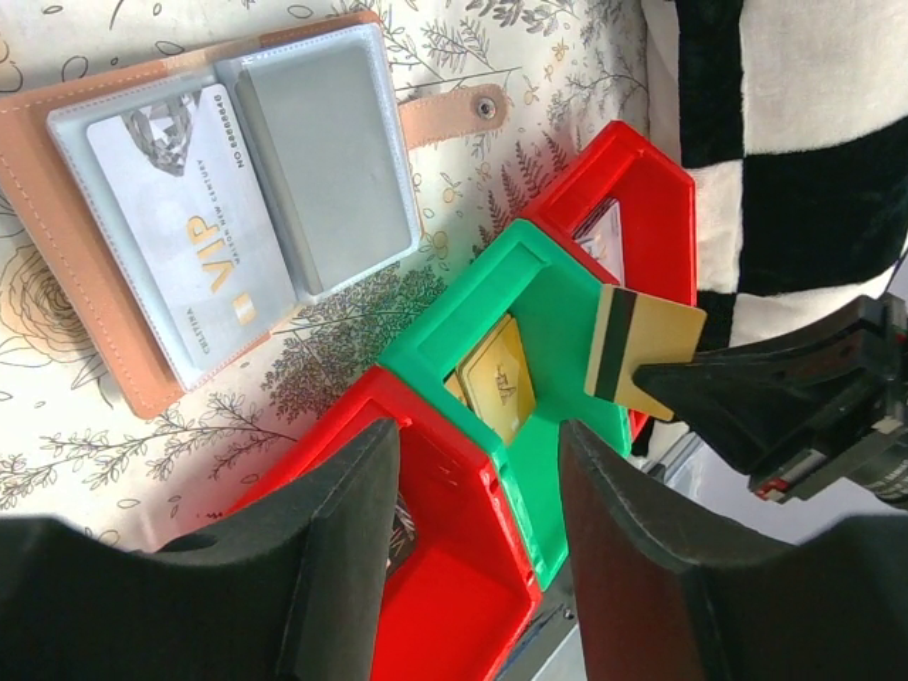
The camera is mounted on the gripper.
1. Tell me which of the gold card seen at (630, 341) and the white credit card seen at (170, 149) sits nearer to the lens.
white credit card
2. What's the z-distance of the card holder seen at (7, 121) from the camera, in millimetres? Number only.
159
3. Compute the real length of the white credit card seen at (170, 149). Give it in millimetres. Number only.
88
4. What distance is there between the white credit card seen at (170, 149) and the gold card seen at (630, 341), in millimetres? Number only.
227
